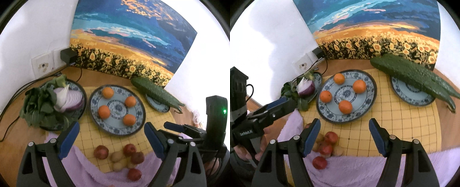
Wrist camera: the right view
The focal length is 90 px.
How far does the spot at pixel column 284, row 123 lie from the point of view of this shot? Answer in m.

0.295

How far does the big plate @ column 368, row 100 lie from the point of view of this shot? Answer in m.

0.210

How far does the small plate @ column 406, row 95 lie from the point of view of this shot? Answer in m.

0.181

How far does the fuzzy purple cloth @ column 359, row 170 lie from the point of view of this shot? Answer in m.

0.127

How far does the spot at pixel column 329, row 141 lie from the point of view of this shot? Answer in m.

0.169

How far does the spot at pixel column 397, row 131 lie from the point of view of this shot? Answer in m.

0.152

